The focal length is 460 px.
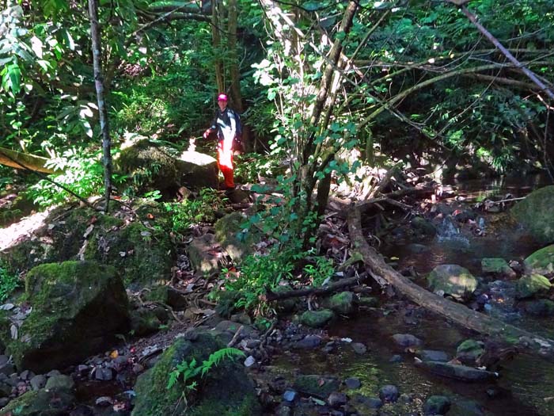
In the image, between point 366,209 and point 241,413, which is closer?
point 241,413

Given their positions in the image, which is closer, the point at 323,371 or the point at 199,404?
the point at 199,404

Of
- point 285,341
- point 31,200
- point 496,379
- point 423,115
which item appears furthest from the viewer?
point 423,115

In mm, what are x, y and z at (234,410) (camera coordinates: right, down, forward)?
(-302, 1446, 3309)

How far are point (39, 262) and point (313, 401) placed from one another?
456 centimetres

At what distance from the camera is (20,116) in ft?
32.2

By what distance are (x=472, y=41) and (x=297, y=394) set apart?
19.8 feet

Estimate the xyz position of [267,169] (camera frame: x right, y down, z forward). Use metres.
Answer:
(-0.21, -0.81, 9.70)

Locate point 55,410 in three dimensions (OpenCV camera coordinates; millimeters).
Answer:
(-1847, 1679, 3855)

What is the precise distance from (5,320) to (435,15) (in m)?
6.08

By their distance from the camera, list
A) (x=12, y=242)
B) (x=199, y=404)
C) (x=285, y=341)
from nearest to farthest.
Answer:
(x=199, y=404) < (x=285, y=341) < (x=12, y=242)

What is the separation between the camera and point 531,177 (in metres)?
11.3

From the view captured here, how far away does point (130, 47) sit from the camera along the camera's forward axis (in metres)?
6.39

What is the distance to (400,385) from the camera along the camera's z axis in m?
4.09

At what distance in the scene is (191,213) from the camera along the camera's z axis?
25.3 ft

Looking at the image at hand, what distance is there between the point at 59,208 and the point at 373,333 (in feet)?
16.8

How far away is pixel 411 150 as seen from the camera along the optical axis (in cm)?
1170

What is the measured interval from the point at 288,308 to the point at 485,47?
6.39 meters

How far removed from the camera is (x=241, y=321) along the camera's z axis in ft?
17.5

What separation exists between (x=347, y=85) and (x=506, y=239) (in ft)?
13.0

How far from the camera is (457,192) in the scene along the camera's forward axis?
10.3 metres

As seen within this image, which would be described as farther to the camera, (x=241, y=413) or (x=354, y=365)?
(x=354, y=365)

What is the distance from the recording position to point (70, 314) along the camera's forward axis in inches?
187
